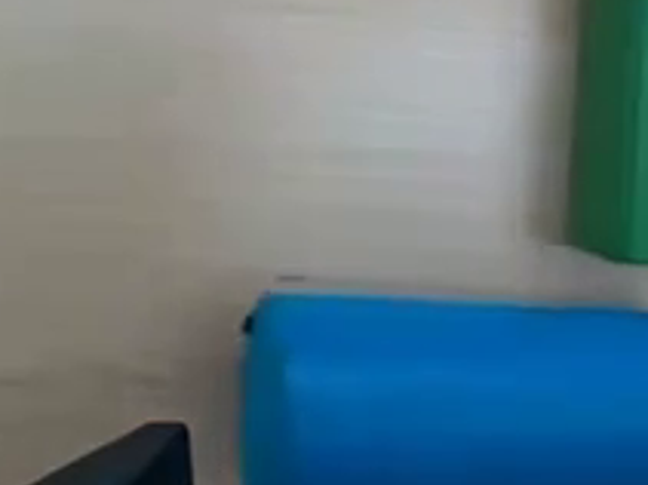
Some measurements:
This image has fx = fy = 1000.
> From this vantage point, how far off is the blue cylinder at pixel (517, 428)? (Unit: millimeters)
105 mm
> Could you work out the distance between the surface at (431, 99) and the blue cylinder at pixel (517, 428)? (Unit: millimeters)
45 mm
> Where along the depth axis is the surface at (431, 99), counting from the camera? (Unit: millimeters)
128 mm
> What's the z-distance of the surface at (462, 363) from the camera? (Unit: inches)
4.2 in
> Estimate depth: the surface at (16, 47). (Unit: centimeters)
11.9 cm
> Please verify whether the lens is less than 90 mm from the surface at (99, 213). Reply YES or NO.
NO
